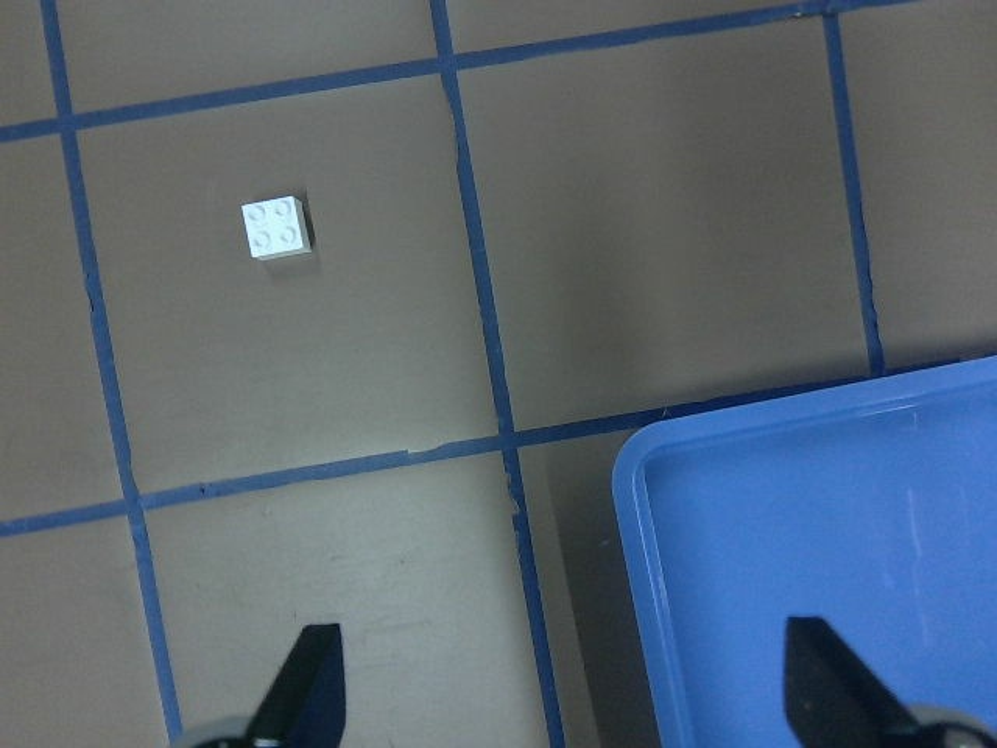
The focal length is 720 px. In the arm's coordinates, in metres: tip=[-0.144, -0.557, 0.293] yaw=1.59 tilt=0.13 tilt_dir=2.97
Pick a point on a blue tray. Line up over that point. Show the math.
Blue tray: pixel (838, 505)
Spot straight below the gripper: (515, 473)
Offset right in the picture: about 0.207 m
Offset up in the picture: about -0.025 m
Picture right, in the arm's axes = (cos(yaw), sin(yaw)) = (cos(1.59), sin(1.59)) = (-0.019, 1.000)
Picture up, in the arm's axes = (-sin(yaw), cos(yaw)) = (-1.000, -0.019)
Move = offset right * picture right + offset up * picture up = 0.207 * (-0.019, 1.000) + (-0.025) * (-1.000, -0.019) = (0.021, 0.207) m
Goal = tip + move = (-0.144, -0.557) + (0.021, 0.207) = (-0.123, -0.350) m
Distance to move = sqrt(0.021^2 + 0.207^2) = 0.208 m
Lined up before moving (within 0.02 m)? 0.208 >= 0.02, so no
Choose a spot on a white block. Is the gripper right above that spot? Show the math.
White block: pixel (274, 222)
Spot straight below the gripper: (515, 473)
Offset right in the picture: about -0.142 m
Offset up in the picture: about 0.157 m
Picture right, in the arm's axes = (cos(yaw), sin(yaw)) = (cos(1.59), sin(1.59)) = (-0.019, 1.000)
Picture up, in the arm's axes = (-sin(yaw), cos(yaw)) = (-1.000, -0.019)
Move = offset right * picture right + offset up * picture up = -0.142 * (-0.019, 1.000) + 0.157 * (-1.000, -0.019) = (-0.154, -0.145) m
Goal = tip + move = (-0.144, -0.557) + (-0.154, -0.145) = (-0.298, -0.702) m
Distance to move = sqrt((-0.154)^2 + (-0.145)^2) = 0.212 m
Lined up (within 0.02 m)? 0.212 >= 0.02, so no
